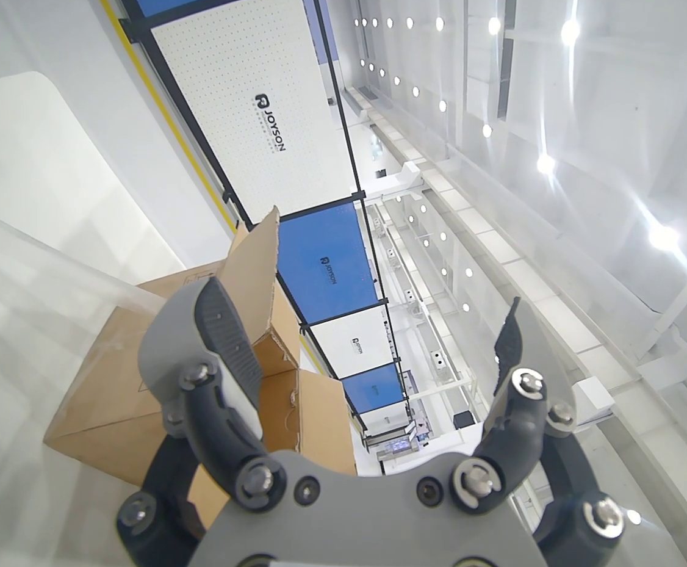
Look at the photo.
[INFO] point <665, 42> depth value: 2.43 meters
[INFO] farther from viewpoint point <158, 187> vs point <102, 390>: point <158, 187>
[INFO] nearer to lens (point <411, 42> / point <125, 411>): point <125, 411>
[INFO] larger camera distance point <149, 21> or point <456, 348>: point <456, 348>
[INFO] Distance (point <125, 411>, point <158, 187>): 1.77 meters
